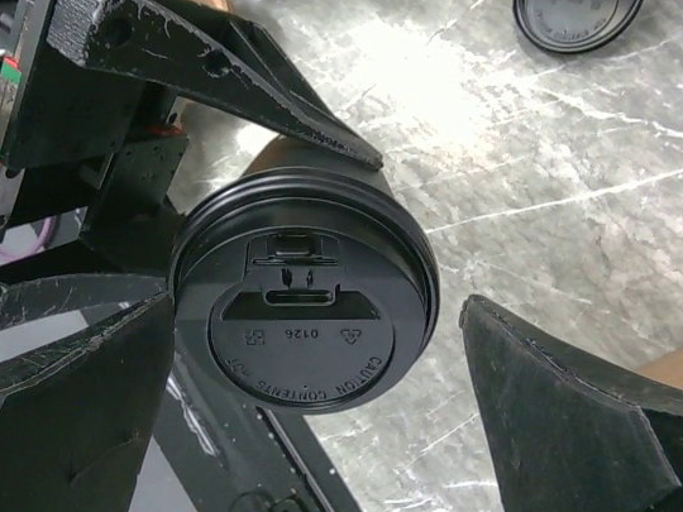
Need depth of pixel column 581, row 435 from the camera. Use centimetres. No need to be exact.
8
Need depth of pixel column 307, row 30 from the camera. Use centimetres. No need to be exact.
46
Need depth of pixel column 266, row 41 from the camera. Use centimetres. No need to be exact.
20
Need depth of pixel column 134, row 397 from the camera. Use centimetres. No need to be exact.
12
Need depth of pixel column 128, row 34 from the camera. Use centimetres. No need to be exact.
13
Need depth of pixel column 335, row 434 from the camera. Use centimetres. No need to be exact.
46
